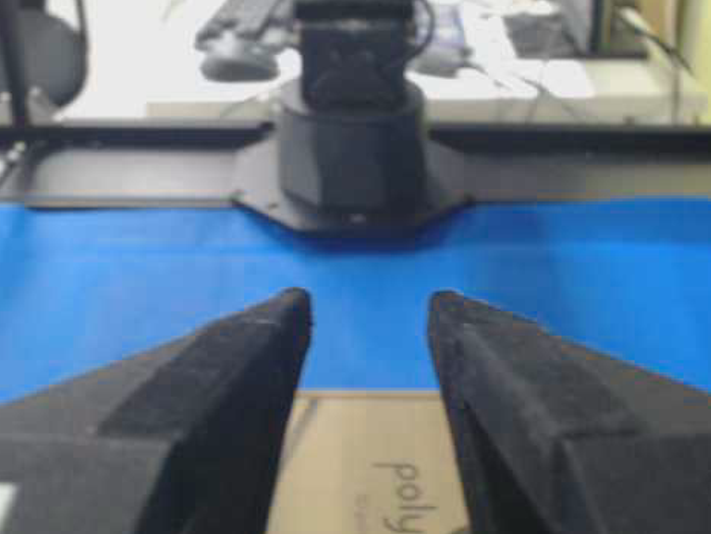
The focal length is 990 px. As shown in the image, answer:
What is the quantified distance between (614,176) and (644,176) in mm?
18

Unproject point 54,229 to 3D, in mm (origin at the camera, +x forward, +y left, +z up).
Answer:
(501, 152, 19)

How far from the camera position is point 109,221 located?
0.512 meters

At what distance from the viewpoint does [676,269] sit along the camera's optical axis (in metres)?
0.473

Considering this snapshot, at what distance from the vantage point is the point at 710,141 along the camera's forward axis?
2.000 ft

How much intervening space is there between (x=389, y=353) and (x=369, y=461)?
0.230 ft

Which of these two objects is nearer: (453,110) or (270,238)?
(270,238)

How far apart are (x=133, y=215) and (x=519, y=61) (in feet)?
1.961

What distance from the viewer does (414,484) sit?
0.337 m

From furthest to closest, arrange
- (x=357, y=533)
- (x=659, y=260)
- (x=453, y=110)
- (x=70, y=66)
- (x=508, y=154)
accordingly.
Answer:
(x=70, y=66) → (x=453, y=110) → (x=508, y=154) → (x=659, y=260) → (x=357, y=533)

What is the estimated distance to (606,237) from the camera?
501mm

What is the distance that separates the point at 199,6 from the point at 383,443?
2.942 ft

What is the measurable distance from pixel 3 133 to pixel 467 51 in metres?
0.533

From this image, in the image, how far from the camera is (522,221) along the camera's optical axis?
515mm

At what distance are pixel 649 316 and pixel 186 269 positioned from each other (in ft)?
0.698

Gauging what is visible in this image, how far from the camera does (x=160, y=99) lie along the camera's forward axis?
0.903 meters

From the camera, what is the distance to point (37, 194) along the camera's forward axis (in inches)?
21.61

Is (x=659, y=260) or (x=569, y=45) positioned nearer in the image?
(x=659, y=260)

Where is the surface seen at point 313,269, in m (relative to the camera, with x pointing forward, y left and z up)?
(0.469, 0.020, -0.001)

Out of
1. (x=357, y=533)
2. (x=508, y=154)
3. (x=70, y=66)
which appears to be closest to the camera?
(x=357, y=533)

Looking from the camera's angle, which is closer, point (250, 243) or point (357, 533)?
point (357, 533)

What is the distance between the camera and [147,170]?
582mm

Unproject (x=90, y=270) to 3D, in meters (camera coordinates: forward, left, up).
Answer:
(0.467, 0.124, -0.002)
